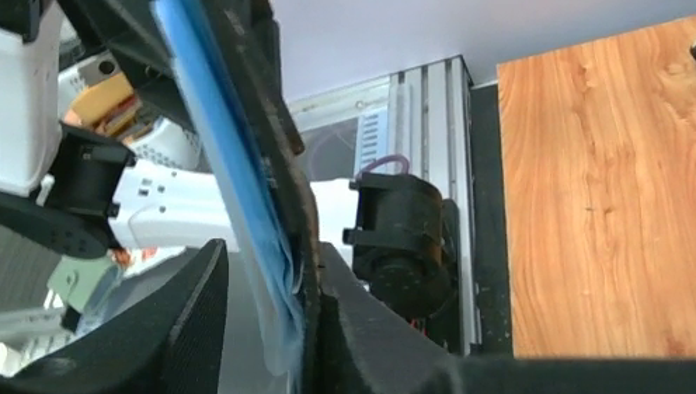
Which of the spot at pixel <611, 46> or the spot at pixel <181, 354> is the shorter distance from the camera?
spot at pixel <181, 354>
Please compute the straight-line distance between the spot at pixel <42, 140> and the spot at pixel <626, 251>. Measure in cm. Just the number.
46.6
how far is the spot at pixel <611, 46> from the spot at pixel <181, 354> in real life
Measure in cm. Just the number.
66.3
Okay, the spot at pixel <79, 314> versus the spot at pixel <599, 119>: which one's closer to the camera?
spot at pixel <599, 119>
what depth is the spot at pixel <28, 271> at
Measure in cm. Just the number.
231.7
Find out if the spot at pixel <42, 140> is farther than 20 centimeters from the camera
yes
I want to know how far the spot at pixel <626, 251> is from the camera. Measure in cm. Just the number.
52.1
